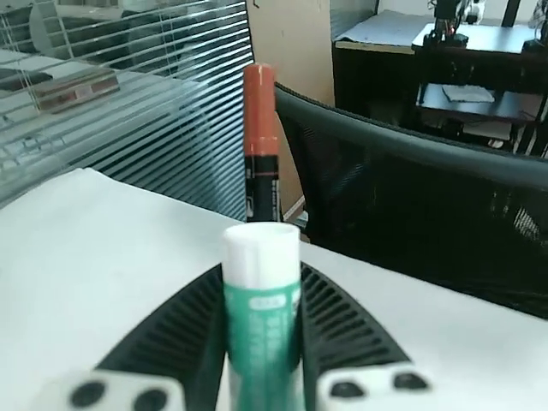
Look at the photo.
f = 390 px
Between the surface at 168,21 and the orange marker near 259,145, the object deeper in the scene is the surface at 168,21.
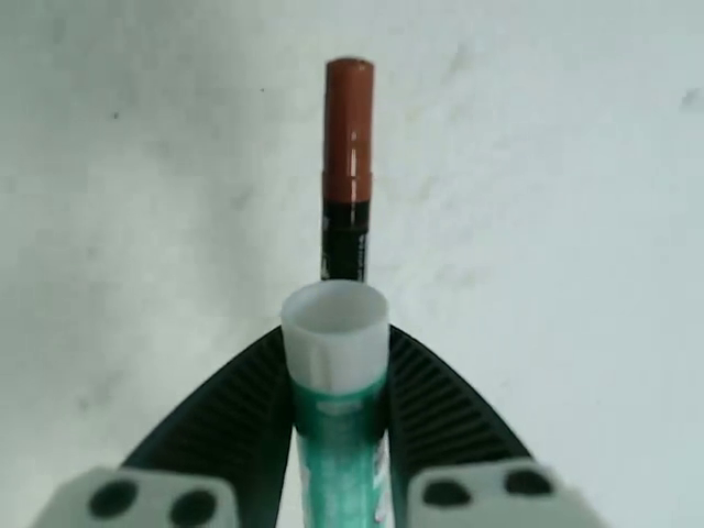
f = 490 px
Between the surface at 117,398 and the surface at 589,370, the object deeper in the scene is the surface at 589,370.
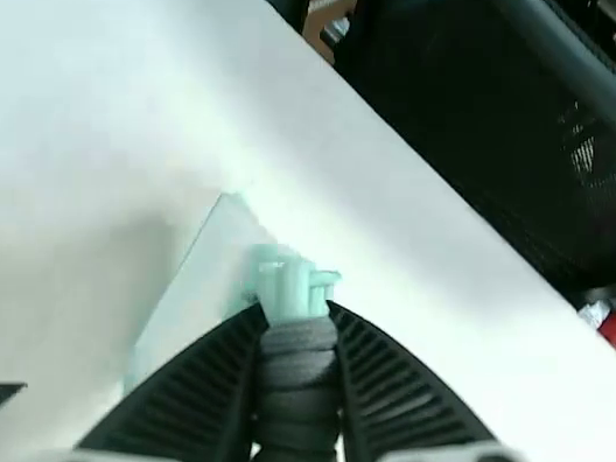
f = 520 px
Between the surface at 180,250 and the green slider near 289,286, the object deeper in the scene is the surface at 180,250.
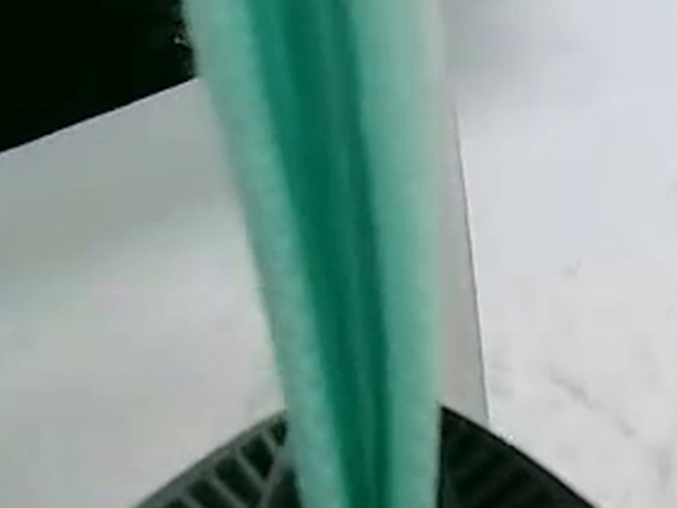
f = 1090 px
Between the surface at 218,311 and the surface at 343,143, the object deeper in the scene is the surface at 218,311.
